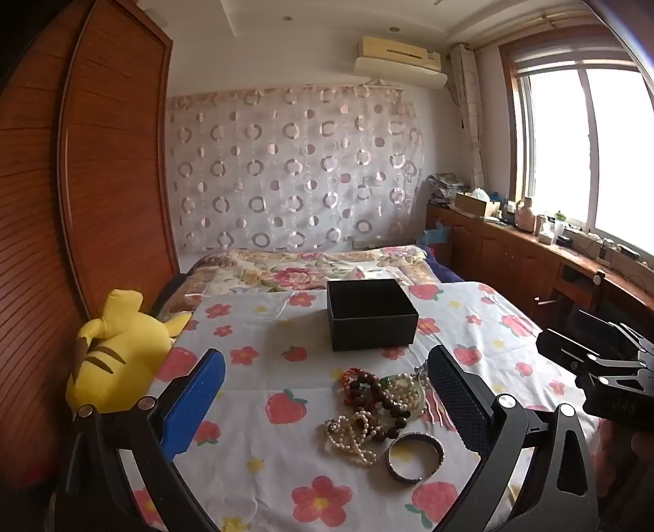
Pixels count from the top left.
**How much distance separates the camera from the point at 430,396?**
It's about 0.269 metres away.

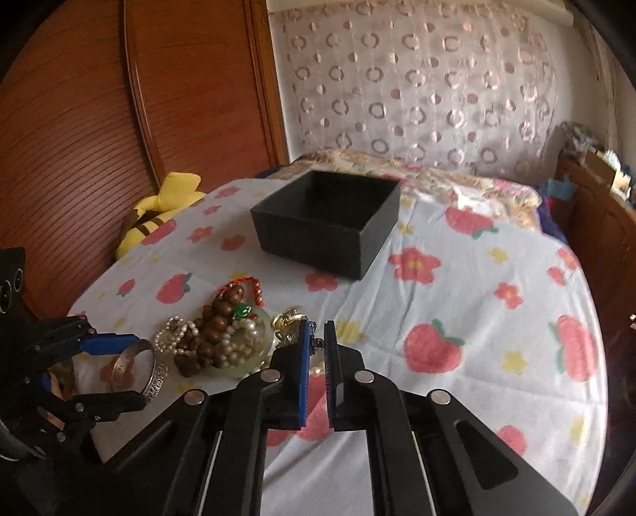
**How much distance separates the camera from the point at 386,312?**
It's about 0.200 metres away.

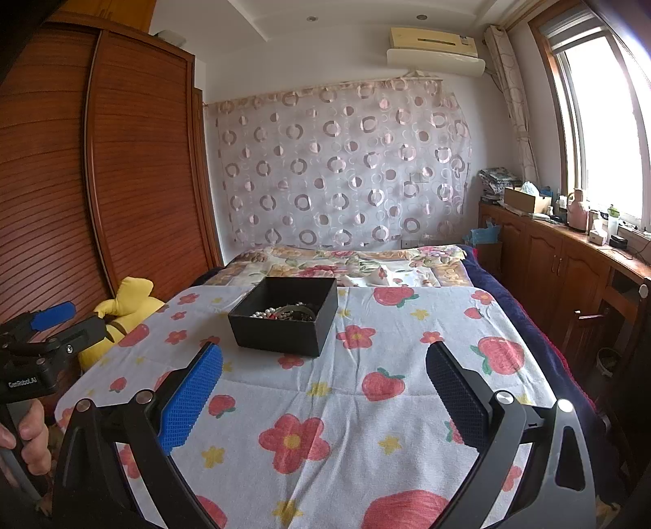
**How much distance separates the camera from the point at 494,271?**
It's about 1.585 metres away.

